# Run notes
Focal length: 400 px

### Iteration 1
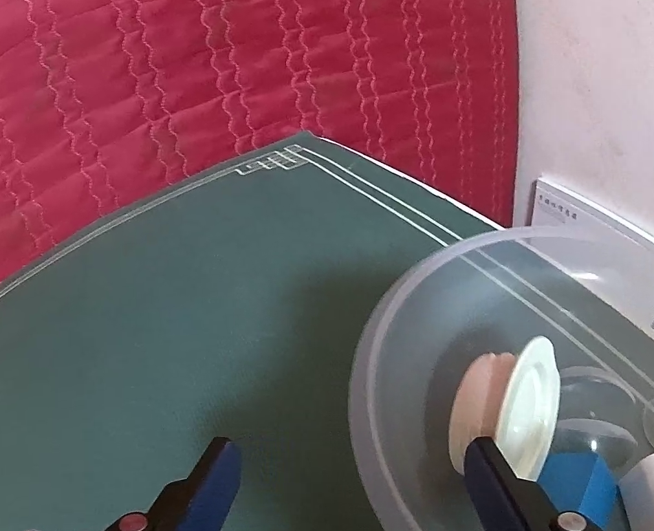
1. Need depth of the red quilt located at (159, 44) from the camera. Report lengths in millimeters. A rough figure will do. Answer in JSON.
{"value_mm": 408}
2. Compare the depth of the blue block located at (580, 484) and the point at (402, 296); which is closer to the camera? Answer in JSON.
{"value": "blue block located at (580, 484)"}
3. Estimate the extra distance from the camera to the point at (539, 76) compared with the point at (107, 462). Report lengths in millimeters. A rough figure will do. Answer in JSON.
{"value_mm": 504}

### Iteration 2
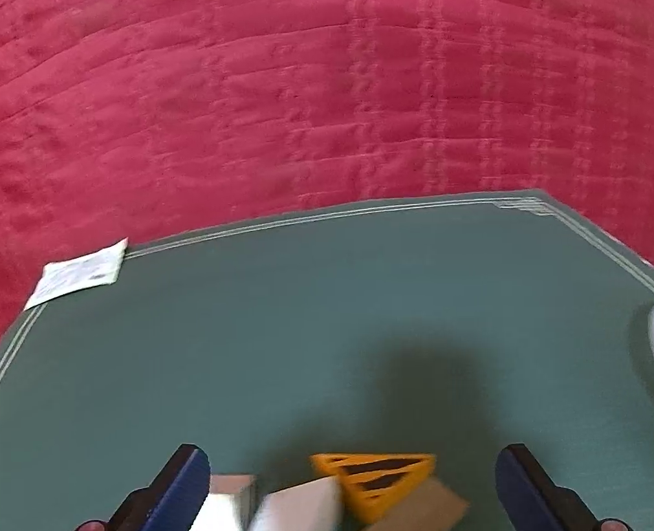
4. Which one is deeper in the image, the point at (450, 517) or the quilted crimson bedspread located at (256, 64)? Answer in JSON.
{"value": "quilted crimson bedspread located at (256, 64)"}
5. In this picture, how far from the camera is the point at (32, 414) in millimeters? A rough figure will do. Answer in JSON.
{"value_mm": 256}
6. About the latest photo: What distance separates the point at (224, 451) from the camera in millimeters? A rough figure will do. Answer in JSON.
{"value_mm": 217}
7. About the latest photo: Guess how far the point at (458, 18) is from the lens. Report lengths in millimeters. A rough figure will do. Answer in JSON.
{"value_mm": 491}
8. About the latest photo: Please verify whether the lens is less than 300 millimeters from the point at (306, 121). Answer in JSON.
{"value": false}
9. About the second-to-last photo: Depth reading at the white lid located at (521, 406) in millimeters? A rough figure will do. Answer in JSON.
{"value_mm": 116}
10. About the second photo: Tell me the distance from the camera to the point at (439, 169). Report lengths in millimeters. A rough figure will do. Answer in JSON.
{"value_mm": 593}
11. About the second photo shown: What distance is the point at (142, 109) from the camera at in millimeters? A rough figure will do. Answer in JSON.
{"value_mm": 488}
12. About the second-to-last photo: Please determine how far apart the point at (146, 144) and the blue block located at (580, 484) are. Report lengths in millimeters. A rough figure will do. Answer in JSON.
{"value_mm": 533}
